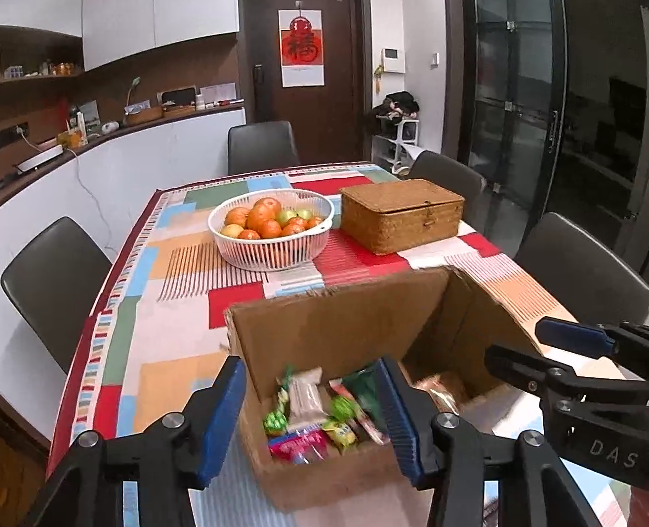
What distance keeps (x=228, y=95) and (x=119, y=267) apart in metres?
1.689

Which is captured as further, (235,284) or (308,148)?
(308,148)

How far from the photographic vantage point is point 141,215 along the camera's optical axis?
833 millimetres

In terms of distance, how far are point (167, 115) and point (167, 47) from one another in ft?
1.757

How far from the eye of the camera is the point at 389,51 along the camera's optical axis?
6.266 feet

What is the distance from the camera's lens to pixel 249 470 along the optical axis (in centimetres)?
25.4

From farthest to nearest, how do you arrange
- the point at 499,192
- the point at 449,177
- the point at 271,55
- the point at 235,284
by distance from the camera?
the point at 271,55 → the point at 499,192 → the point at 449,177 → the point at 235,284

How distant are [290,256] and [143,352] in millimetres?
299

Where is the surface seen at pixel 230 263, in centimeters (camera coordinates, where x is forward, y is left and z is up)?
(56.3, 17.9, 0.2)

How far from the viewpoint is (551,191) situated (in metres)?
1.197

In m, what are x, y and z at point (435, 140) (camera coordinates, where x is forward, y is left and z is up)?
(1.913, -0.780, 0.870)

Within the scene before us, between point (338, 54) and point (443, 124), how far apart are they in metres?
1.031

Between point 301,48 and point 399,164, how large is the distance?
1197mm

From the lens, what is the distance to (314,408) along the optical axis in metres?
0.285

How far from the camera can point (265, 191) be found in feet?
2.378

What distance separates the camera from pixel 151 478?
0.046 meters

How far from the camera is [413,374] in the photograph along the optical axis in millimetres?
348

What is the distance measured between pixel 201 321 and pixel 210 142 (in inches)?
63.58

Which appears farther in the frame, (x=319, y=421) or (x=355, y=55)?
(x=355, y=55)

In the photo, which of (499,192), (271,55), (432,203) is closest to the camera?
(432,203)

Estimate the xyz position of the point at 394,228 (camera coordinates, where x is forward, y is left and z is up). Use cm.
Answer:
(57.5, -13.6, 6.8)

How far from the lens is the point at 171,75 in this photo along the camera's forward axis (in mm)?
1597

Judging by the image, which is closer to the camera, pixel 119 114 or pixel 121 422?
pixel 121 422
